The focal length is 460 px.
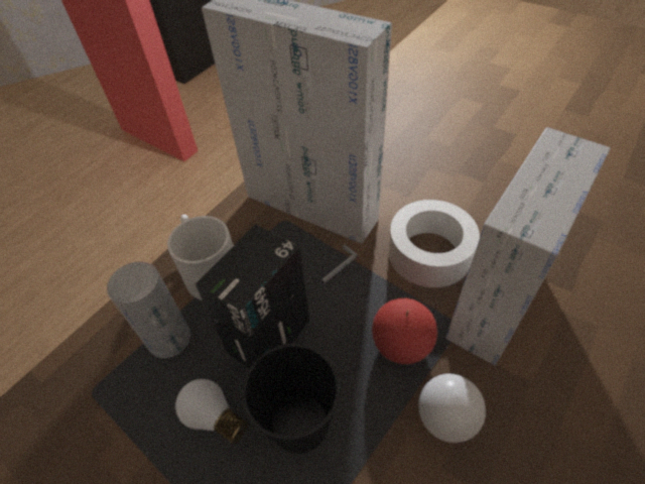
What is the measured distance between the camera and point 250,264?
1.511ft

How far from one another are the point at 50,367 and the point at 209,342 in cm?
19.4

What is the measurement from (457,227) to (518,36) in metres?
0.625

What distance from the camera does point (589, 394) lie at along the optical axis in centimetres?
51.5

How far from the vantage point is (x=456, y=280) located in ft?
2.013

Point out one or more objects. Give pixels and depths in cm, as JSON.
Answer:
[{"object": "bulb", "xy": [209, 410], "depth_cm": 48.0}, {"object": "box", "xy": [523, 241], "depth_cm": 38.8}, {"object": "ball", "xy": [452, 408], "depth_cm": 45.0}, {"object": "can", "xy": [149, 309], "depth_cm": 48.4}]

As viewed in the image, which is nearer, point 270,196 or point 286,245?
point 286,245

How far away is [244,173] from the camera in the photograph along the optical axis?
27.47 inches

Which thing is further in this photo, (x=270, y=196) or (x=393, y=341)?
(x=270, y=196)

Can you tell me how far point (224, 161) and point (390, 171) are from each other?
1.333m

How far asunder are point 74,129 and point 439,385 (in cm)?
222.5

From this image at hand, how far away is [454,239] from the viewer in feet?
2.135

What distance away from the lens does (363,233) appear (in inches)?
25.69

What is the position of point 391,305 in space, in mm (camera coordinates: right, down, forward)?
(79, 72, 527)

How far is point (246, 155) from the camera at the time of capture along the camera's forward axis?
662 millimetres

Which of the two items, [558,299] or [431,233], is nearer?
[558,299]

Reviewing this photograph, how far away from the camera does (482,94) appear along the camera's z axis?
88.5cm

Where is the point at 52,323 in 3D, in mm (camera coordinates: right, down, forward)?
(-874, 263, 1499)
